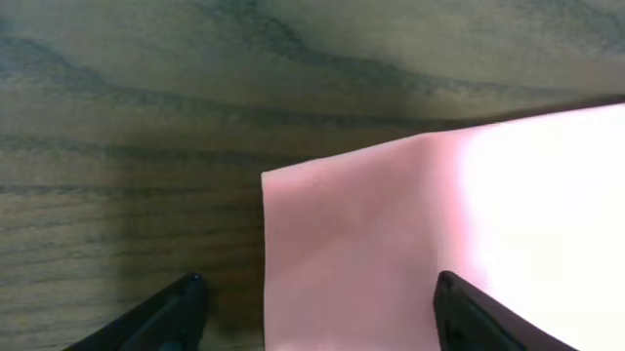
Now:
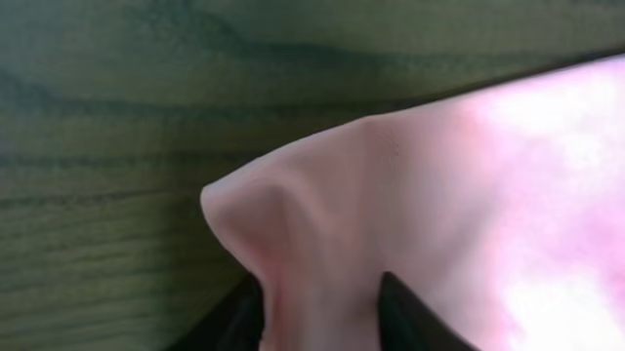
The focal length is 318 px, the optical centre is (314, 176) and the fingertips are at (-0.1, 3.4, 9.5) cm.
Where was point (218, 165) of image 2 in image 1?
[270, 165]
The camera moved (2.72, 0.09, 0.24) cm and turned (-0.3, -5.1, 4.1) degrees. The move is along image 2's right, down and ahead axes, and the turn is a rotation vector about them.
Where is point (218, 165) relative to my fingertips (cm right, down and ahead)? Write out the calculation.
In image 1: (270, 165)
Lens distortion: small
Without the rotation = (270, 165) rotated by (0.3, 5.1, -4.1) degrees = (298, 166)
Disparity in x = 298 - 218 = 80 px
Pixels from centre = 298 - 314 = -16 px
Depth = (focal length · move right - pixels from centre · move ahead) / disparity = (318 · 2.72 - (-16) · 0.24) / 80 = (864.96 - (-3.84)) / 80 = 868.8 / 80 = 10.9 cm
Right of the camera = (x - centre x) · depth / focal length = (218 - 314) · 10.9 / 318 = -3.3 cm
Down from the camera = (y - centre y) · depth / focal length = (165 - 176) · 10.9 / 318 = -0.4 cm
Offset = (right, down, depth) - fingertips = (-3.3, -0.4, 10.9) - (-0.1, 3.4, 9.5) = (-3.2, -3.8, 1.4) cm
Between the fingers? no
